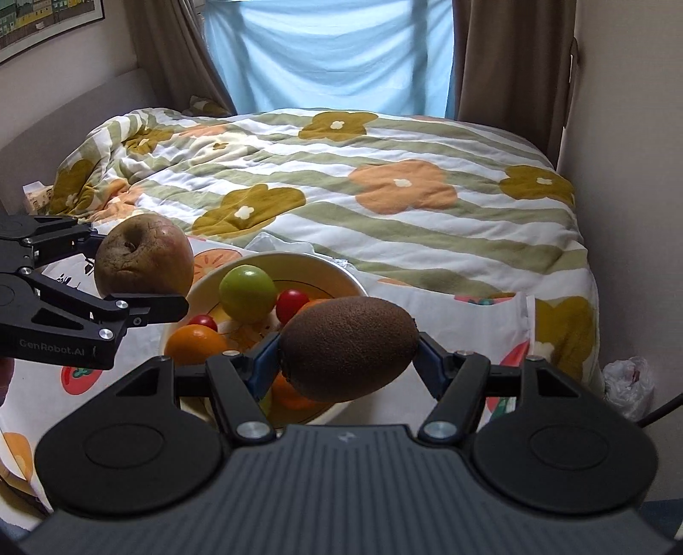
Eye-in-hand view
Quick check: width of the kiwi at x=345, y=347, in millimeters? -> Width-wise, the kiwi at x=345, y=347 comes in at 56 mm.
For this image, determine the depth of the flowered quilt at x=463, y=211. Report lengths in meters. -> The estimated depth of the flowered quilt at x=463, y=211 from the camera is 0.731 m.
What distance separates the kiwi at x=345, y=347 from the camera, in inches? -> The distance from the camera to the kiwi at x=345, y=347 is 4.4 in.
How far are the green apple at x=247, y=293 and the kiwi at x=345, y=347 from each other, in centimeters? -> A string stretched from the green apple at x=247, y=293 to the kiwi at x=345, y=347 would measure 19.0 cm.
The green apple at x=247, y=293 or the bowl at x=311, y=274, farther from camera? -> Of the two, the green apple at x=247, y=293 and the bowl at x=311, y=274, the farther is the bowl.
